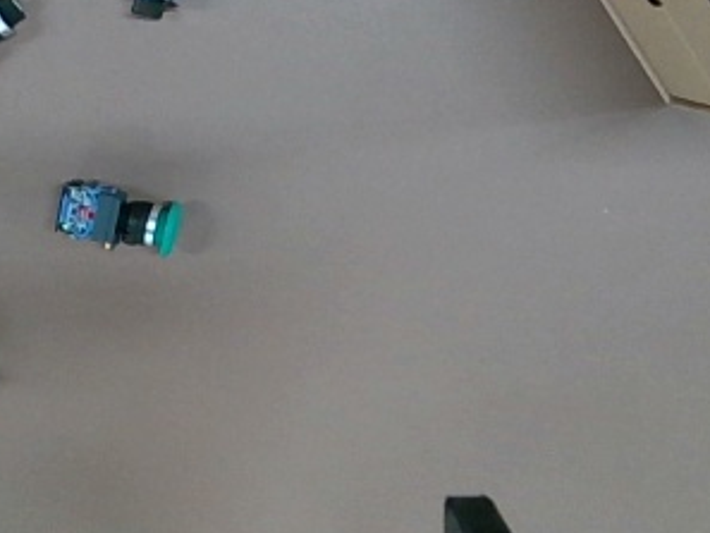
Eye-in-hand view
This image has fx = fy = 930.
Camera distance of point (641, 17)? 22 inches
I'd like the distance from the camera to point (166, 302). 25 inches
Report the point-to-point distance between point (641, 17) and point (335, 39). 7 inches
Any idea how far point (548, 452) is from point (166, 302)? 12 inches
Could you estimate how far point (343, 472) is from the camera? 27 inches
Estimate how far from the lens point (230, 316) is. 25 inches
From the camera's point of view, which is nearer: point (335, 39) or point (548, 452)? point (335, 39)
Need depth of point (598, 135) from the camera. 25 inches
